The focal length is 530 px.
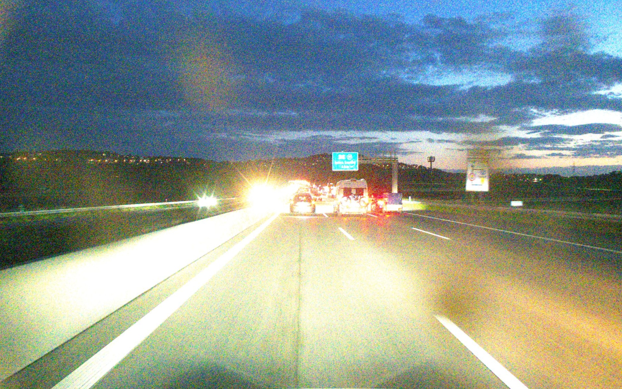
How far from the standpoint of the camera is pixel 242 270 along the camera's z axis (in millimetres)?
10675

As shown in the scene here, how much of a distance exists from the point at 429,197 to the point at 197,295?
5320 centimetres

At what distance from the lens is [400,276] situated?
33.2 ft

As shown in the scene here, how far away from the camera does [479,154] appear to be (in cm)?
4474

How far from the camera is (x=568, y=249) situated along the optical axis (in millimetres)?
15716

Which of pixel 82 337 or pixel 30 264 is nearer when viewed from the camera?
pixel 82 337

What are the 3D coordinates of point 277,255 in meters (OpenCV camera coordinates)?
(-0.84, 1.46, 13.27)

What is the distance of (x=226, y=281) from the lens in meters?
9.40

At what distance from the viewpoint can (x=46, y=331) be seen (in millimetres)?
5064

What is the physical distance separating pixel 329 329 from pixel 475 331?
5.48ft

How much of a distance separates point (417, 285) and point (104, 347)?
5.42 meters

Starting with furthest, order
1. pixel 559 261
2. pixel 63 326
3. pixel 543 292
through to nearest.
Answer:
pixel 559 261 > pixel 543 292 > pixel 63 326

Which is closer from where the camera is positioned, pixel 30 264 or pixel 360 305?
pixel 30 264

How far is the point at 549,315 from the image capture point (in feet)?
22.8

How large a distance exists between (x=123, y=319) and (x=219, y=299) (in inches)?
62.9

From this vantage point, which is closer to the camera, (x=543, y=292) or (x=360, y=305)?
(x=360, y=305)

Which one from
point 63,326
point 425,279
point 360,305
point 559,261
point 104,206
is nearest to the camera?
point 63,326

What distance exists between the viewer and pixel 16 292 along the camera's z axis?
4.75 meters

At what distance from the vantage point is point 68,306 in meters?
5.68

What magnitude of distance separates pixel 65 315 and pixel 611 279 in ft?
30.7

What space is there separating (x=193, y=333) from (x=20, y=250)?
301 centimetres

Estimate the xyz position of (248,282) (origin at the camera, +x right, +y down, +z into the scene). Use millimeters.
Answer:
(-1092, 1466, 9210)

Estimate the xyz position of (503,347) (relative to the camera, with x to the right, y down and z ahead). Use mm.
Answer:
(1987, 1496, 5434)
